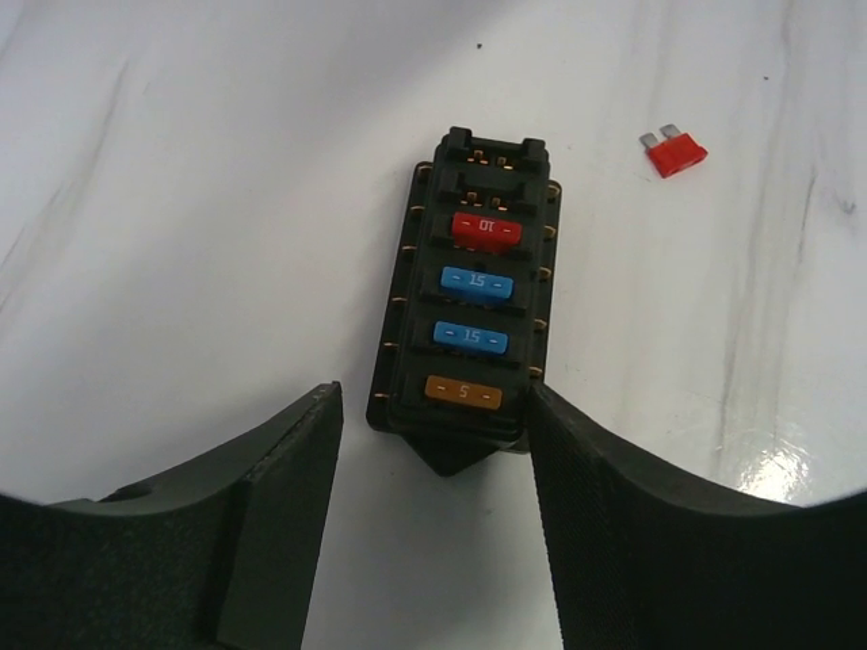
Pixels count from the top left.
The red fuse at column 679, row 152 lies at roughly 19.4 cm from the camera.
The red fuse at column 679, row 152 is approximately 1.7 cm in width.
